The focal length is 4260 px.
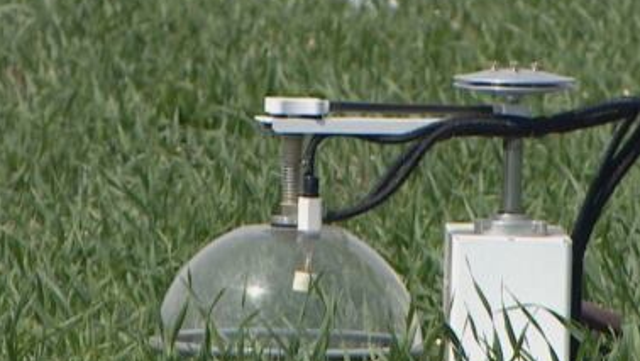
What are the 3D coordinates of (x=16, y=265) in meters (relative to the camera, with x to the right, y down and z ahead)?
(-0.58, 0.16, 8.10)

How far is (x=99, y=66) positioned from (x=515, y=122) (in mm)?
5872

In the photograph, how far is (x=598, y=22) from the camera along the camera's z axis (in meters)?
13.8

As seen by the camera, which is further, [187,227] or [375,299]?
[187,227]

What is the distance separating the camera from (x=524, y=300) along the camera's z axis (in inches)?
258

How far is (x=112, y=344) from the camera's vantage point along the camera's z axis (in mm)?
7163

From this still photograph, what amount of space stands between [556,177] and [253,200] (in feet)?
3.43

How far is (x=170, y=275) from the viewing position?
26.5 feet

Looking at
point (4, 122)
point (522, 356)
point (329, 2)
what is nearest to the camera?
point (522, 356)

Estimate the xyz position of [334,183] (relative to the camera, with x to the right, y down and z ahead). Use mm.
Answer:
(33, 8, 9839)

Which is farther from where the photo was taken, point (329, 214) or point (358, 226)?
point (358, 226)

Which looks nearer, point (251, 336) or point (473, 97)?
point (251, 336)

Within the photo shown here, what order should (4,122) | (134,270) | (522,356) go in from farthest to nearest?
(4,122) > (134,270) > (522,356)

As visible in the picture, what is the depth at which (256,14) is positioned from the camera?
14374 millimetres

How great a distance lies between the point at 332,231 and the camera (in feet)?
22.2

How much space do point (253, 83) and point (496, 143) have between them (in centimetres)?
169

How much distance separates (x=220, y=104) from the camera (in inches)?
461

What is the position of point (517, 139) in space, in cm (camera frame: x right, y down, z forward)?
(31, -6, 660)

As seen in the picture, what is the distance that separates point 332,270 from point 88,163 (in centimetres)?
355

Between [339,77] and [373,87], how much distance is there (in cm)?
34

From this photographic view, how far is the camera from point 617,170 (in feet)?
23.0

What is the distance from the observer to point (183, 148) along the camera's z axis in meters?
10.6

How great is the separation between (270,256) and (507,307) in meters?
0.44
